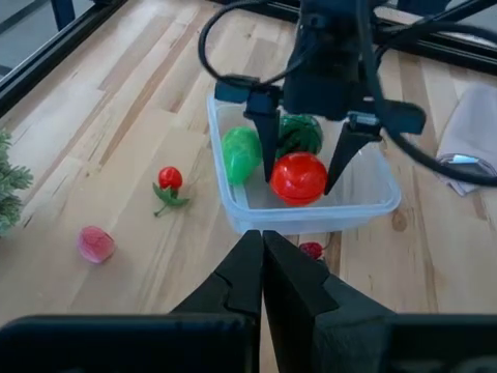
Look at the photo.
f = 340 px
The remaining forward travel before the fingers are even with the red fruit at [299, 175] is 0.221 m.
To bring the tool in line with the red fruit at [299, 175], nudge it right.
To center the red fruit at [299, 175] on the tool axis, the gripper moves 0.051 m to the right and 0.044 m down.
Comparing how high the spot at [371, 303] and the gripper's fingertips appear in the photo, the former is lower.
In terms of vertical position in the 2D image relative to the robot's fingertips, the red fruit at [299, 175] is further up.
